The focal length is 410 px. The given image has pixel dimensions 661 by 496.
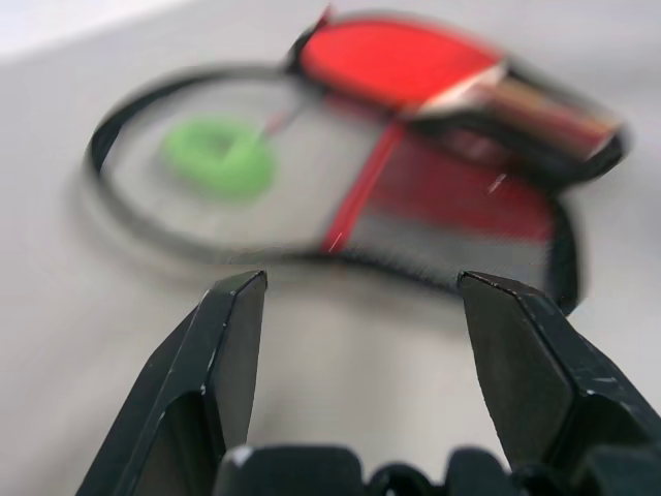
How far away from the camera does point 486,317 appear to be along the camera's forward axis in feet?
0.29

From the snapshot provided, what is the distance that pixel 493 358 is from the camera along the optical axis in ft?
0.28

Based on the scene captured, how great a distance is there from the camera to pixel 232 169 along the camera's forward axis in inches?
8.73

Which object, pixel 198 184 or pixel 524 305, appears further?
pixel 198 184

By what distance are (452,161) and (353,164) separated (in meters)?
0.06

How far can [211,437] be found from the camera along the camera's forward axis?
0.06 m

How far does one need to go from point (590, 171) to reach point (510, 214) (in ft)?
0.23

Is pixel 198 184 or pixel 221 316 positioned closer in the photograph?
pixel 221 316

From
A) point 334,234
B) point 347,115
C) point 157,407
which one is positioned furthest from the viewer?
point 347,115

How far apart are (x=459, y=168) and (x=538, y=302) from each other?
179 millimetres

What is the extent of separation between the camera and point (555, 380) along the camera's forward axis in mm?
64

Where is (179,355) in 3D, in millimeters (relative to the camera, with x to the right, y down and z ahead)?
(-24, 17, 66)

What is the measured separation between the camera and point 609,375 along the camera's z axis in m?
0.06

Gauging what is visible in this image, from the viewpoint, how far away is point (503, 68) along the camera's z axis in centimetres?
32.6

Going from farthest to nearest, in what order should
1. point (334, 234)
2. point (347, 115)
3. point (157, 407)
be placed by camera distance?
point (347, 115) → point (334, 234) → point (157, 407)

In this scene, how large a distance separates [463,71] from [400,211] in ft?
0.55

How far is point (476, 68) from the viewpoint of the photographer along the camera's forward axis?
1.044ft

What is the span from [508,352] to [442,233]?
0.445 ft

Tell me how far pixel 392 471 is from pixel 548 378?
29 mm

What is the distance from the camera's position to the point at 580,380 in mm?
61

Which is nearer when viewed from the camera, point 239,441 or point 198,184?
point 239,441

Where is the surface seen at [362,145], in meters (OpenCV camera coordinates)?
(0.023, -0.069, 0.265)

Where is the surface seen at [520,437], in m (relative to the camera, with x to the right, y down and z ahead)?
(0.035, 0.034, 0.073)
